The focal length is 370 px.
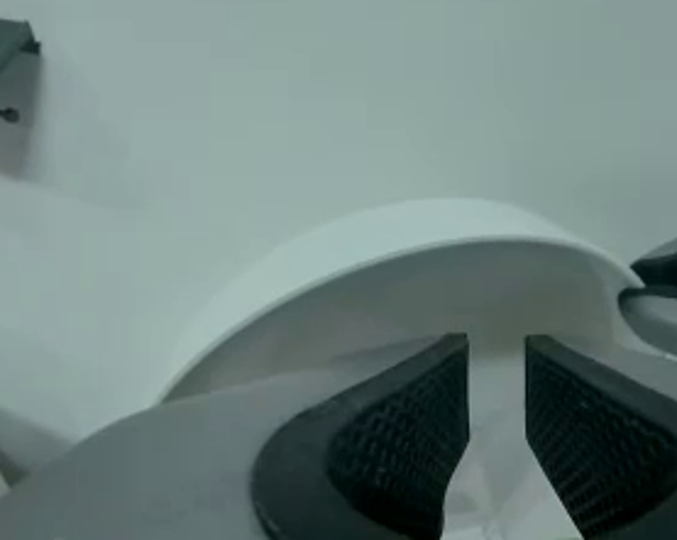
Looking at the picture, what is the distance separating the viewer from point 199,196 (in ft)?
1.375

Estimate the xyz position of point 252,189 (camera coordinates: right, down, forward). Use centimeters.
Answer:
(-9.2, -8.1, 40.7)

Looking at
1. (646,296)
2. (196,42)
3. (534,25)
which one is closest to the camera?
(646,296)

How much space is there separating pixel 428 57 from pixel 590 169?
0.787 feet

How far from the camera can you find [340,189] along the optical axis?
1.298 feet

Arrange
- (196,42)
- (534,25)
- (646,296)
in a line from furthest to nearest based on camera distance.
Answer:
(196,42) → (534,25) → (646,296)

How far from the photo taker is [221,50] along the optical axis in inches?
14.25

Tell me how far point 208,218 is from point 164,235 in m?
0.060

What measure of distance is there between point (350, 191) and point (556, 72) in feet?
0.891

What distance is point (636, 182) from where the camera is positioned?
0.356 metres

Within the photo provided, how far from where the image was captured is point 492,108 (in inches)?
13.58

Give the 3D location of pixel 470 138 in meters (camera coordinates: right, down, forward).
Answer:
(0.135, -0.138, 0.359)

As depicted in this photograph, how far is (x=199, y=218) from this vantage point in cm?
42.9

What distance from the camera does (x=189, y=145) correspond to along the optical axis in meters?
0.401

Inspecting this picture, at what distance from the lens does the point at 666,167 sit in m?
0.341

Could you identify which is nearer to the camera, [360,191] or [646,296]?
[646,296]

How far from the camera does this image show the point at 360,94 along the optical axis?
0.356 m

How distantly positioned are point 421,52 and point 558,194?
233 millimetres

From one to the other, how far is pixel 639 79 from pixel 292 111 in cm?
42.3

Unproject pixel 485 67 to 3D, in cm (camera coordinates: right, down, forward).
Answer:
(14.5, -21.3, 32.9)

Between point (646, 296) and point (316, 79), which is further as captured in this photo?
point (316, 79)

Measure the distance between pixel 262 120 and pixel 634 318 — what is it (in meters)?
0.370

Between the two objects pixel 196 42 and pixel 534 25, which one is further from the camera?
pixel 196 42
